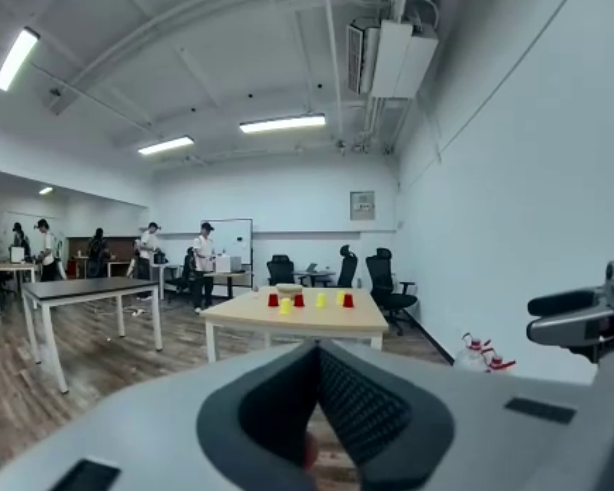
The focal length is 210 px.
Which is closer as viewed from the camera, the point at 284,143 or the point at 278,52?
the point at 278,52

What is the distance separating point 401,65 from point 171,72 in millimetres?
2896

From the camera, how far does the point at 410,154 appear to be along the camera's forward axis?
9.368 feet

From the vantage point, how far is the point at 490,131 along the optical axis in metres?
1.093

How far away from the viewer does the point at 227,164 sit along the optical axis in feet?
14.239

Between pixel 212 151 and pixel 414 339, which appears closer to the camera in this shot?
pixel 414 339

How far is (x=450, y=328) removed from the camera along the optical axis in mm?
1789

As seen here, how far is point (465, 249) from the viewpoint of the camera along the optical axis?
160.0 cm

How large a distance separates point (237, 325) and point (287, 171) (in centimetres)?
357.9

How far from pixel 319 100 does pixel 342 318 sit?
2.974 metres

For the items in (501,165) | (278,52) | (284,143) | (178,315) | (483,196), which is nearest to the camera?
(501,165)

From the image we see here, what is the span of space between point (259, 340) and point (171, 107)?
12.553 ft

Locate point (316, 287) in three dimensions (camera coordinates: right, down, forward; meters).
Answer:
(0.177, 0.755, 3.804)

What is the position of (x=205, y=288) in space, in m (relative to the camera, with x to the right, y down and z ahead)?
(-1.807, 0.776, 3.575)

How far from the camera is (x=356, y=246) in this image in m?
3.912

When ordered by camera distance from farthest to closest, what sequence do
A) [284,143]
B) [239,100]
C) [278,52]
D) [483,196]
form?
1. [284,143]
2. [239,100]
3. [278,52]
4. [483,196]

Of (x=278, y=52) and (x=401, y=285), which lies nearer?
(x=278, y=52)

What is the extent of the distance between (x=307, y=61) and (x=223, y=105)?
155.2 cm

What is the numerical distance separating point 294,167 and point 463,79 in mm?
3237

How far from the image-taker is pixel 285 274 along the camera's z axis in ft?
12.832

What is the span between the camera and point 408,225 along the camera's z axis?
316.4cm

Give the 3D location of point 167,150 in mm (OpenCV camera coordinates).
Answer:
(-3157, -2117, 4053)

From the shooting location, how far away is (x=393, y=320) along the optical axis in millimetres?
2929
